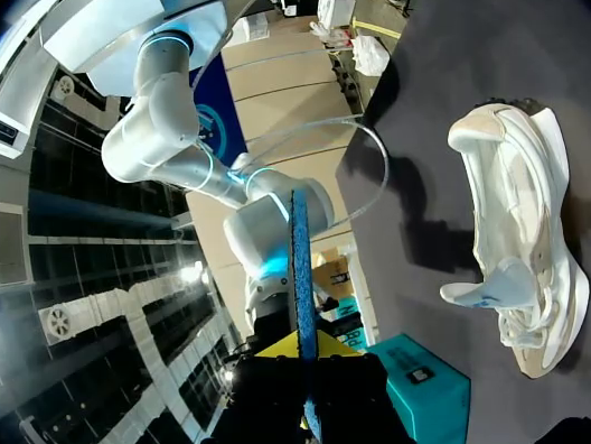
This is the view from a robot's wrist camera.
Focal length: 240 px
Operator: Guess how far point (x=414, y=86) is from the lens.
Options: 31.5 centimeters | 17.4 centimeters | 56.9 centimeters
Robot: 31.5 centimeters
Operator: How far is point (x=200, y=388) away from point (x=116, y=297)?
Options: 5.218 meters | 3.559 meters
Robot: 3.559 meters
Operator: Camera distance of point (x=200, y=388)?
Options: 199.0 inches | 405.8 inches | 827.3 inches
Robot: 199.0 inches
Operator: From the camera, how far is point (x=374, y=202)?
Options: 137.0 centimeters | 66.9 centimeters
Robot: 66.9 centimeters
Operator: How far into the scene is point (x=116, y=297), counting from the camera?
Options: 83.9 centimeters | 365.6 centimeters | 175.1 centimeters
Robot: 365.6 centimeters
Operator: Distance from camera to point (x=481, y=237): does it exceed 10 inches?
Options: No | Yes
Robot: No
